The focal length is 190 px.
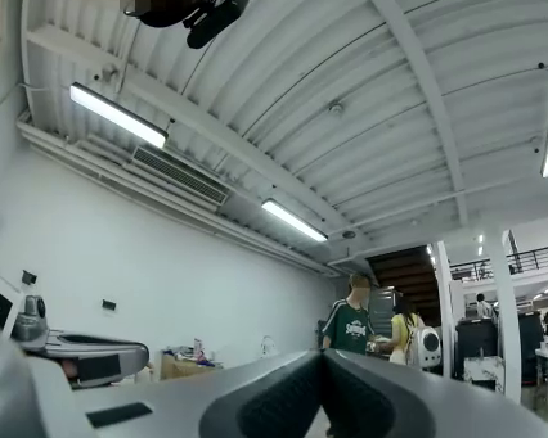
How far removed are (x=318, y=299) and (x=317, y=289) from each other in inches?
9.86

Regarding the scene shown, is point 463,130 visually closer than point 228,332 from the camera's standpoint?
Yes

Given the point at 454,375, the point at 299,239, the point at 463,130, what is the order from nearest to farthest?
1. the point at 463,130
2. the point at 454,375
3. the point at 299,239

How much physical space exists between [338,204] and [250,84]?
6.136ft

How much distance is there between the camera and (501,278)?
136.5 centimetres

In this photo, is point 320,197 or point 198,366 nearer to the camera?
point 198,366

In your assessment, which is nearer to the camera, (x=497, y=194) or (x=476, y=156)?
(x=476, y=156)

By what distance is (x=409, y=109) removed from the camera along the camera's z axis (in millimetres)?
1345

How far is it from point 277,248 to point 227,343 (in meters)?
1.80

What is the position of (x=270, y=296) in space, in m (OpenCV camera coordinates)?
(-0.100, 1.440, 3.493)

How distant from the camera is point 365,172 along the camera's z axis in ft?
6.85

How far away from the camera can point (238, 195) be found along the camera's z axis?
2.98 metres

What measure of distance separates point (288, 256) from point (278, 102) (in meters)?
2.63

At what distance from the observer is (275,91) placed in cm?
160.0

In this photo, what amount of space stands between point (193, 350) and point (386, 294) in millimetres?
3184

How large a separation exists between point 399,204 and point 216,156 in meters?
2.48

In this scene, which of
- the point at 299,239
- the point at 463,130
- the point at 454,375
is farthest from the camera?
the point at 299,239

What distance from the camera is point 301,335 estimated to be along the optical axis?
11.607 ft

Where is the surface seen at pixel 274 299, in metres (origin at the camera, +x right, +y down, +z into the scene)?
(-0.031, 1.531, 3.511)

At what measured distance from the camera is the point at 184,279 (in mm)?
2755

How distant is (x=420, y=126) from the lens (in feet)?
4.68

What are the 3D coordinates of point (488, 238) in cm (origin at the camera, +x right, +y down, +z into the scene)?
(303.1, 13.1, 171.6)

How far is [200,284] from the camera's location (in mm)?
2852
